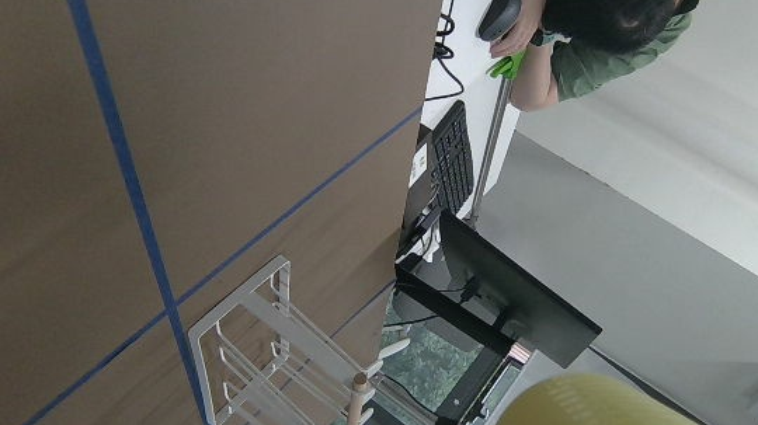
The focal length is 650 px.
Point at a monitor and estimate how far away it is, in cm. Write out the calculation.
Pixel: (548, 324)
Edges: (441, 246), (581, 352)
Span in the image = sqrt((581 - 441)^2 + (352 - 246)^2) = 176 px
Real span ≈ 31.5 cm
Depth = focal length * real span / span in the image = 650 * 31.5 / 176 = 116.3 cm
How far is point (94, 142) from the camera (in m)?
0.417
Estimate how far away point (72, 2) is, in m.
0.350
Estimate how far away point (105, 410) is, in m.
0.600
